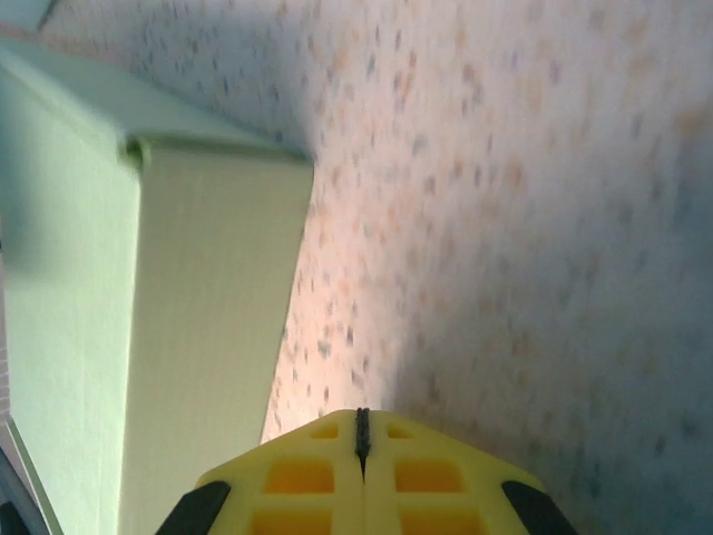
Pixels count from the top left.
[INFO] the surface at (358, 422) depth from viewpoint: 8.2 cm
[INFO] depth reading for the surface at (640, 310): 6.4 cm
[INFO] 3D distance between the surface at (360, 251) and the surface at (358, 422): 3.7 cm
